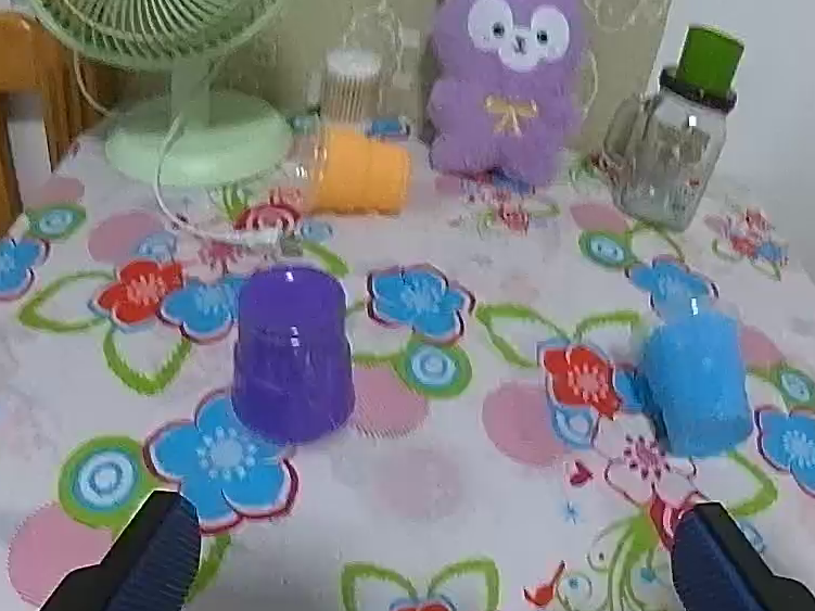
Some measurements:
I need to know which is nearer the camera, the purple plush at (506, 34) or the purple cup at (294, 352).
Looks like the purple cup.

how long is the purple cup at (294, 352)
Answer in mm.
Maybe 90 millimetres.

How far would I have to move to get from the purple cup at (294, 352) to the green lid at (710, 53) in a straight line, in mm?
About 425 millimetres.

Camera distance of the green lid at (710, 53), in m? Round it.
Roughly 0.50 metres from the viewpoint.

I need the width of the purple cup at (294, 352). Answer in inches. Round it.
That'd be about 2 inches.

